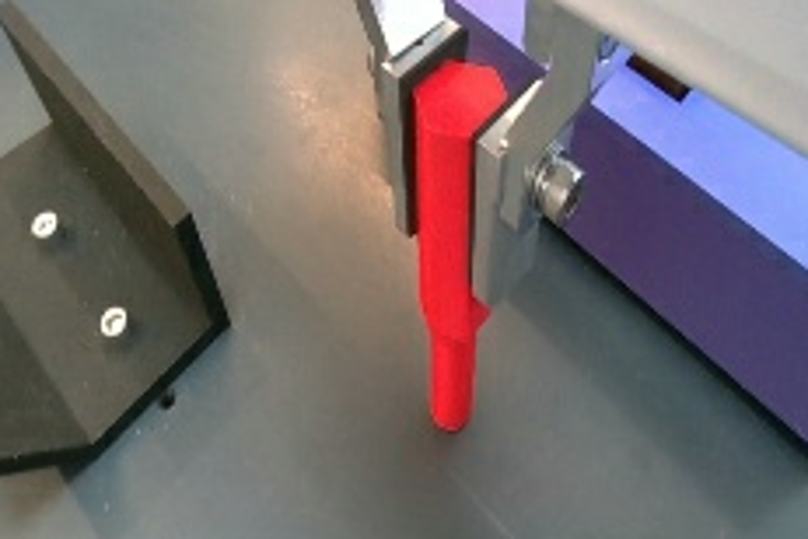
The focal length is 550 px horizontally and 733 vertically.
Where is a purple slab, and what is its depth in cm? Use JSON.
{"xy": [792, 341], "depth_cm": 18.0}
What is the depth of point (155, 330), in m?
0.20
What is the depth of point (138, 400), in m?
0.19
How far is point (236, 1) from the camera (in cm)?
29.2
